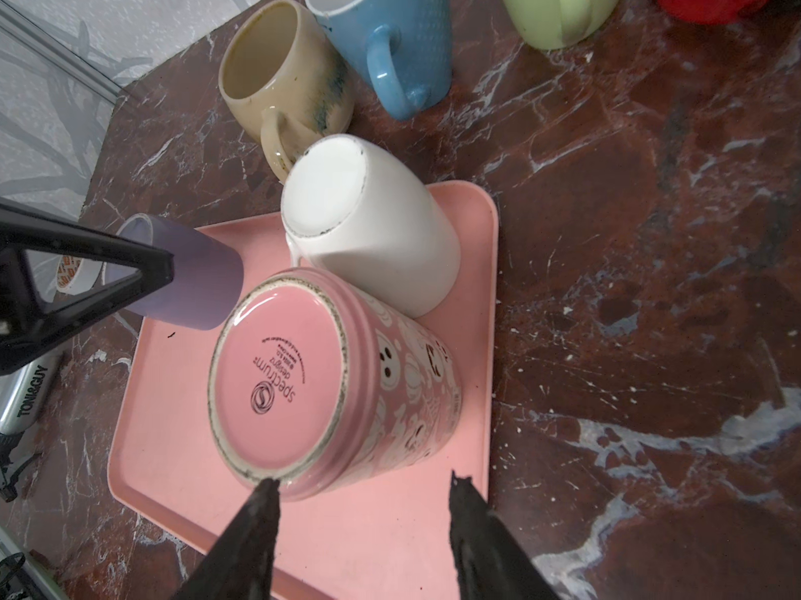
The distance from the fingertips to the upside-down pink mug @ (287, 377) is 5.3 cm.
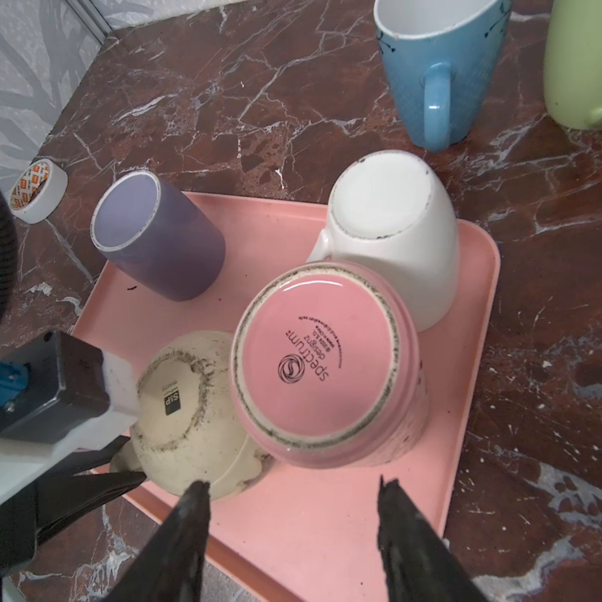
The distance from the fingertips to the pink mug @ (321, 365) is 5.7 cm.
